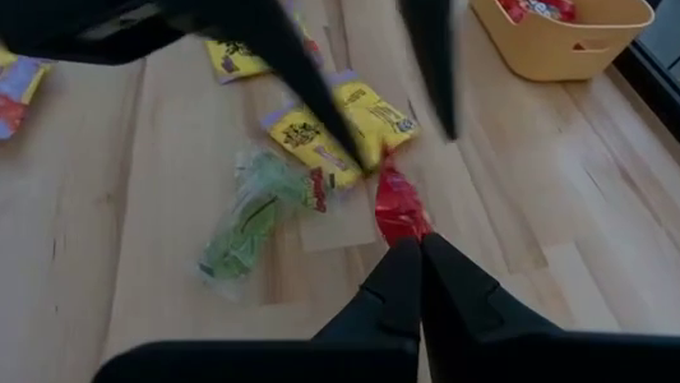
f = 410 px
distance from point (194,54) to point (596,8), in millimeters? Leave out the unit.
335
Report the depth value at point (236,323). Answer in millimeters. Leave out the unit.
204
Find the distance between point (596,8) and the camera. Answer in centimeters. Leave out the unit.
33.7
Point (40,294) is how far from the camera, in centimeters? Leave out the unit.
20.6
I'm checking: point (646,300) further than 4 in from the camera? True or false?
True
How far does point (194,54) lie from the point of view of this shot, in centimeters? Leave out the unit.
31.4
